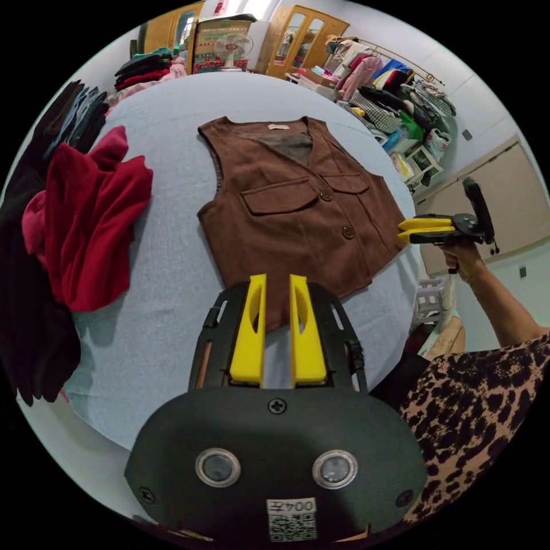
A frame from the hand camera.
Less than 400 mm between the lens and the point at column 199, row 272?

Yep

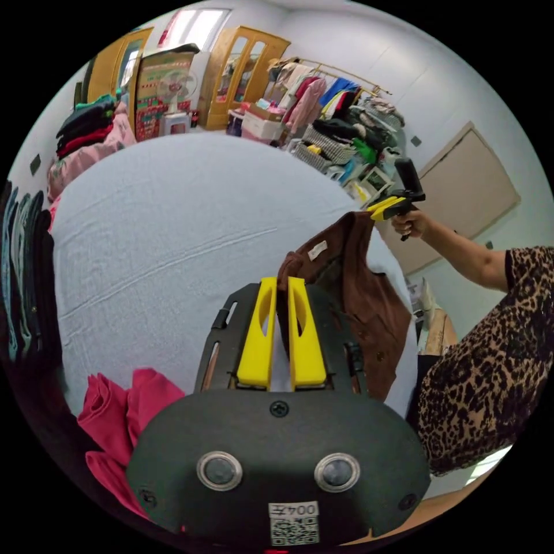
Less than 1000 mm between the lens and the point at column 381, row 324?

Yep

